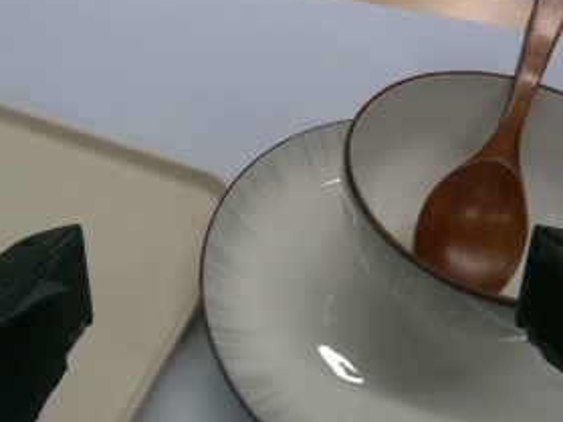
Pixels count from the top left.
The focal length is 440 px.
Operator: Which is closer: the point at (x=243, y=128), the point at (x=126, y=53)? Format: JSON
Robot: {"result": "point at (x=243, y=128)"}
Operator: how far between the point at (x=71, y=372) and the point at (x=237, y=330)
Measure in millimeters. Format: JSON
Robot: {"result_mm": 75}
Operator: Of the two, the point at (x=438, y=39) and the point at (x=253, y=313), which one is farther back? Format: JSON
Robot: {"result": "point at (x=438, y=39)"}
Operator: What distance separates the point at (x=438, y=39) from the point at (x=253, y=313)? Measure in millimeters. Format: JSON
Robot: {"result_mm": 268}
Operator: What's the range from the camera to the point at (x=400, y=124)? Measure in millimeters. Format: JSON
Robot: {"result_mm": 197}
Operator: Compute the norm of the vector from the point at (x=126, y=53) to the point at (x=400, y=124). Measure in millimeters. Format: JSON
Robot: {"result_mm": 236}
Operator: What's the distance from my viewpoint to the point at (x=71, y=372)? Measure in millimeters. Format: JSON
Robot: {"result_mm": 184}
